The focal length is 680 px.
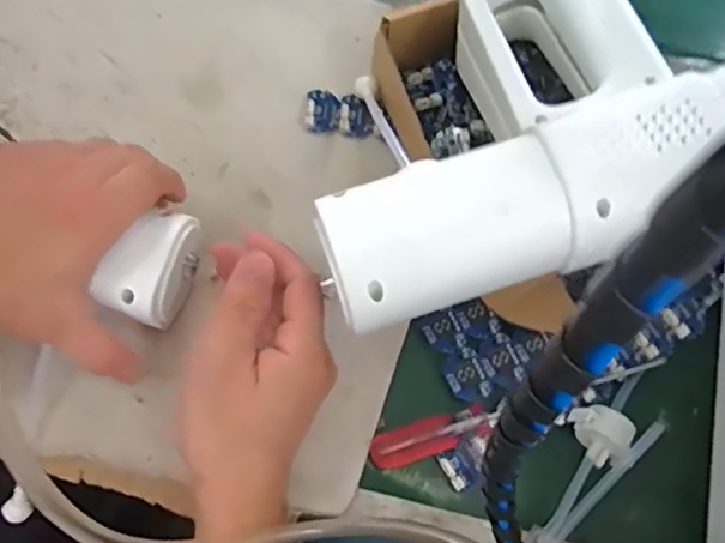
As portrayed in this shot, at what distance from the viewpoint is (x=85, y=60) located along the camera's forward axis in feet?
1.438

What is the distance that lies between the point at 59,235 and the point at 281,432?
138mm

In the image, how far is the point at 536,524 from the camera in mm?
359

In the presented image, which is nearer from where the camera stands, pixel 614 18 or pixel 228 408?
pixel 228 408

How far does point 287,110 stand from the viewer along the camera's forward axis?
0.435m

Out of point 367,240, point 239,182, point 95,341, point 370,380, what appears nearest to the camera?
point 367,240

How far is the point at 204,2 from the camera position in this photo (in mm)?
451

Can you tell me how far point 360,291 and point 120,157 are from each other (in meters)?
0.148

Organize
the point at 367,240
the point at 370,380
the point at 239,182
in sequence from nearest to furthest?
1. the point at 367,240
2. the point at 370,380
3. the point at 239,182

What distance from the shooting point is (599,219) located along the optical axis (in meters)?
0.298

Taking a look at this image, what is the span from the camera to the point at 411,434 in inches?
14.62

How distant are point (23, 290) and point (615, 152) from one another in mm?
272

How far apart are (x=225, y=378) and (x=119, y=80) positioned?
0.236 meters

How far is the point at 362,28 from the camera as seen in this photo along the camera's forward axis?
44.7 cm

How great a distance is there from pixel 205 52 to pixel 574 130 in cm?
25.3

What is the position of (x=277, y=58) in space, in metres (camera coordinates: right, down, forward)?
(-0.056, -0.140, 0.445)

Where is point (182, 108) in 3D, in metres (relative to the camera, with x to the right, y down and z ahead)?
(-0.116, -0.105, 0.436)

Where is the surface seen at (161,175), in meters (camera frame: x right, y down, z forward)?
(-0.106, -0.050, 0.353)

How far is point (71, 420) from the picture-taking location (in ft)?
1.204

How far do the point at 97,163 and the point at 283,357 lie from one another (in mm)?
134

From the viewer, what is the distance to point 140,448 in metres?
0.369

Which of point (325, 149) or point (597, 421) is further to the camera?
point (325, 149)
